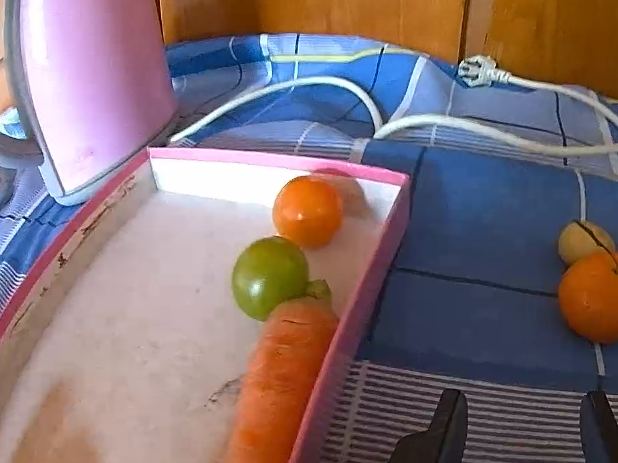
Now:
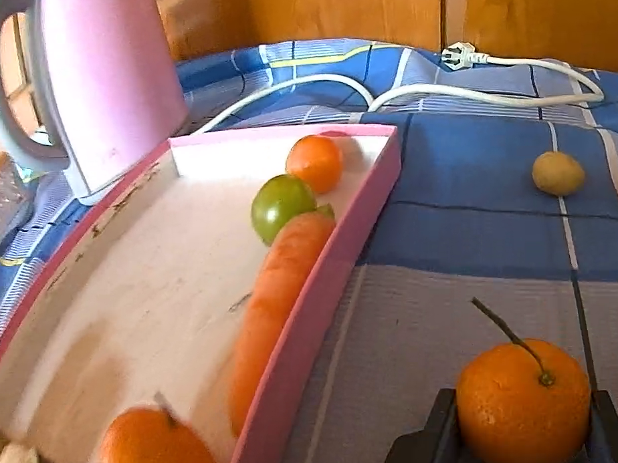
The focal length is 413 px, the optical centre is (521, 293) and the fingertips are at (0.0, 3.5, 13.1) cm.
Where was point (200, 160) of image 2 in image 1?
[182, 176]
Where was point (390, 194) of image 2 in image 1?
[396, 256]
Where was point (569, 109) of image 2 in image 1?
[597, 157]
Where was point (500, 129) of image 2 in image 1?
[522, 175]
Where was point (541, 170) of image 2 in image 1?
[568, 240]
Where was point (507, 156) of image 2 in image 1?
[530, 213]
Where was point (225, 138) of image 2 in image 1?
[210, 158]
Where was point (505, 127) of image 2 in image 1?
[528, 173]
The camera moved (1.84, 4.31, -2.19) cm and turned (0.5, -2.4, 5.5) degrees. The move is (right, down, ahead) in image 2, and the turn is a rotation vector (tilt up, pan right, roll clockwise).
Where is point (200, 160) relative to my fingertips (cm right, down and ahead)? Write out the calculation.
In image 1: (182, 176)
Lens distortion: too large to triangulate
Depth by eye ≈ 20.8 cm
Right of the camera ≈ -22.0 cm
Down from the camera ≈ -9.1 cm
From the fingertips = (right, down, depth) - fingertips = (-22.0, -9.1, 20.8) - (0.0, 3.5, 13.1) = (-22.0, -12.6, 7.7) cm
Between the fingers? no
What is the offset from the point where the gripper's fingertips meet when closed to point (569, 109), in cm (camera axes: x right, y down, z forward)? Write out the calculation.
In image 1: (597, 157)
Lens distortion: too large to triangulate
Depth by eye ≈ 30.1 cm
Right of the camera ≈ 3.8 cm
Down from the camera ≈ -14.5 cm
From the fingertips = (right, down, depth) - fingertips = (3.8, -14.5, 30.1) - (0.0, 3.5, 13.1) = (3.8, -18.0, 17.0) cm
Between the fingers? no
